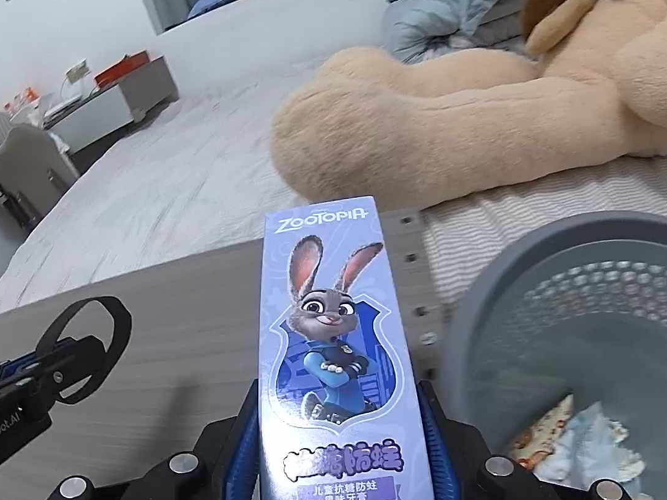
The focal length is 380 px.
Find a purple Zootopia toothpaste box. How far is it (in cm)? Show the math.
Position in the image: (345, 440)
Edges: (259, 441), (423, 424)
Span in pixels = sqrt((423 - 259)^2 + (441 - 424)^2) = 165 px
Actual span ≈ 4.2 cm
Depth = focal length * actual span / span in pixels = 380 * 4.2 / 165 = 9.7 cm
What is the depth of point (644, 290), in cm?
22.3
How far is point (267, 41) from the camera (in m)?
1.366
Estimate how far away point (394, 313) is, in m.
0.111
